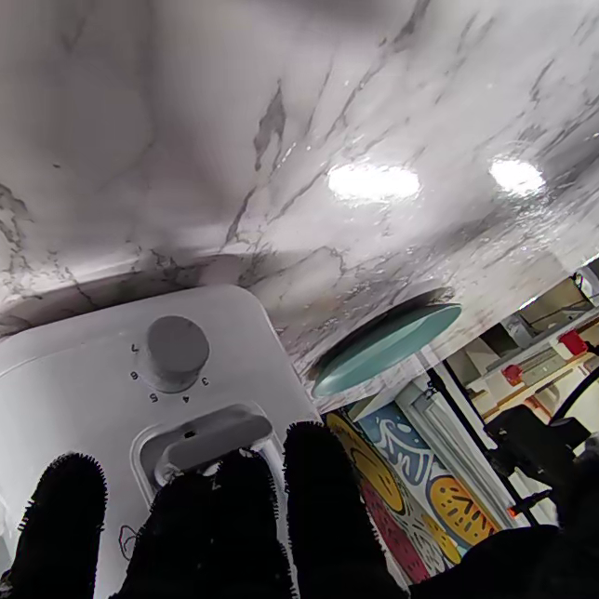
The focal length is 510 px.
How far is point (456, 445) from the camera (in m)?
1.33
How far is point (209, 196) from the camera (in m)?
0.20
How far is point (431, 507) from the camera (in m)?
1.19
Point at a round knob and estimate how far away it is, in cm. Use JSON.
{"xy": [175, 352], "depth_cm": 18.3}
